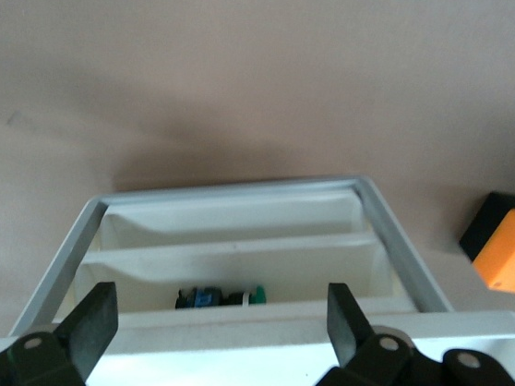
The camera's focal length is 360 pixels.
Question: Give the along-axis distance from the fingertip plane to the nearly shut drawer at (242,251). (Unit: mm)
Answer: I'd say 129 mm.

